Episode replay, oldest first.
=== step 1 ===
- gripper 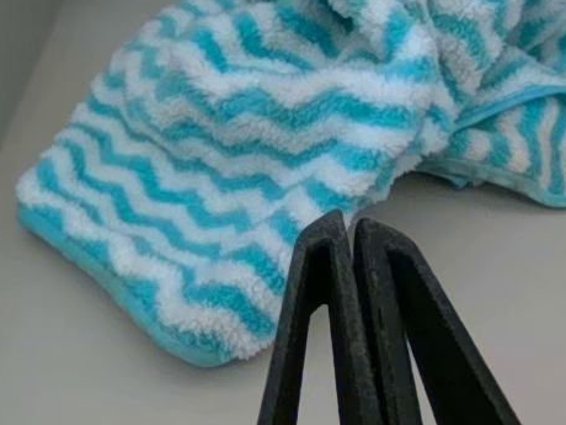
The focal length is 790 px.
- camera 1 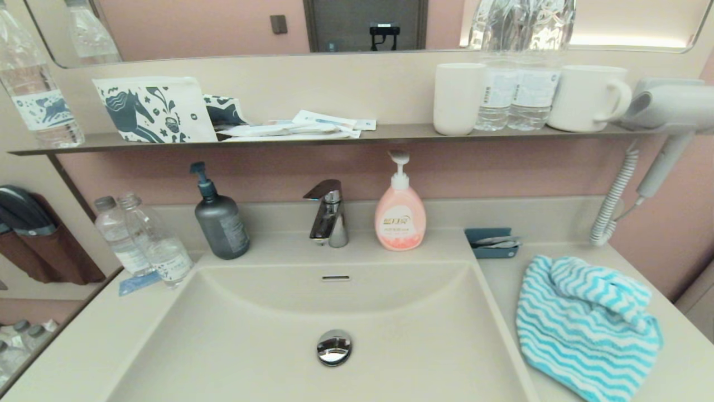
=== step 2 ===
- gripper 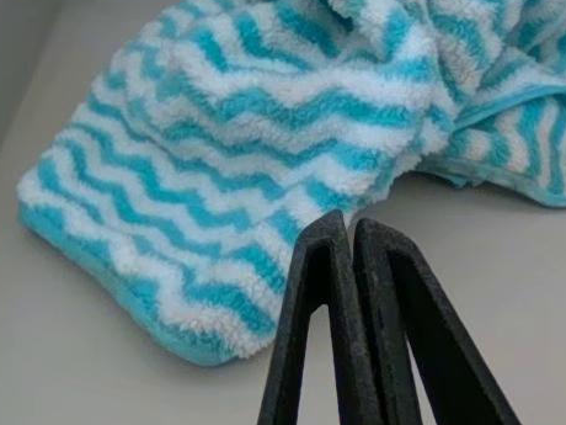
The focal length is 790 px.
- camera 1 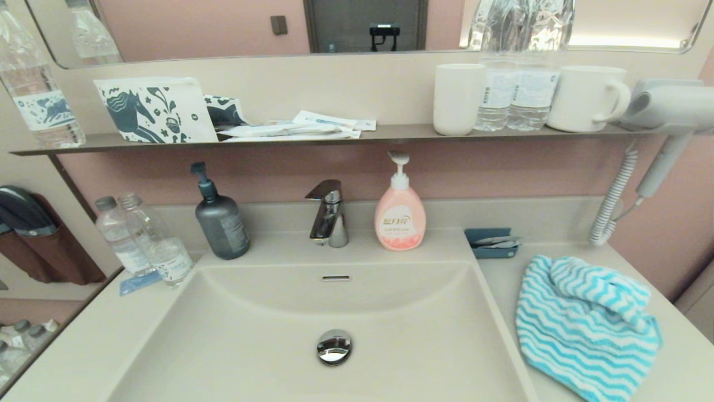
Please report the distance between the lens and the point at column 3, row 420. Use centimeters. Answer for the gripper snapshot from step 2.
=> 26.5 centimeters
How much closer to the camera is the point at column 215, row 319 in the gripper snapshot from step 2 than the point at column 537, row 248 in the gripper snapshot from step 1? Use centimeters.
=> 6.2 centimeters
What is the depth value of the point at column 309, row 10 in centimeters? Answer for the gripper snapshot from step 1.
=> 29.7 centimeters
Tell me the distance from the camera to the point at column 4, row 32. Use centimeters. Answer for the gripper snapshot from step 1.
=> 38.9 centimeters
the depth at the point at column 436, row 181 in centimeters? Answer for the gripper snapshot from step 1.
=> 35.4 centimeters
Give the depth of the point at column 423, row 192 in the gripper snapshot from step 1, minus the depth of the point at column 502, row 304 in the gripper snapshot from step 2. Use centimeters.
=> 4.8 centimeters
